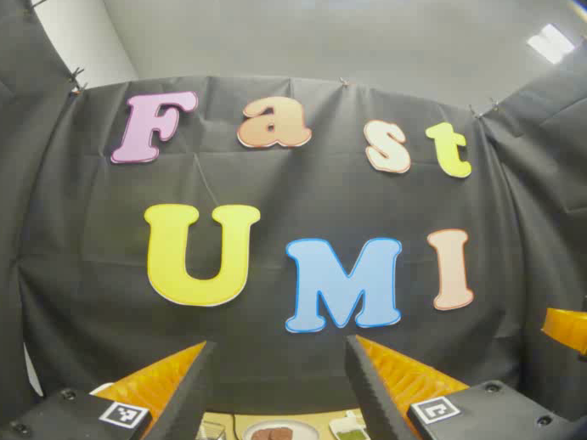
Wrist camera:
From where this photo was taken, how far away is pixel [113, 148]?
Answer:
84.4cm
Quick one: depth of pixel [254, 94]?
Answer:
107.3cm
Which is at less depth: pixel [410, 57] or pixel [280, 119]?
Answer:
pixel [280, 119]
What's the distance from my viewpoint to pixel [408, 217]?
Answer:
92.4cm
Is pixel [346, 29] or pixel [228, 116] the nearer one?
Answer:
pixel [228, 116]
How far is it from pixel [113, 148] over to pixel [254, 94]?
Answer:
65.0cm
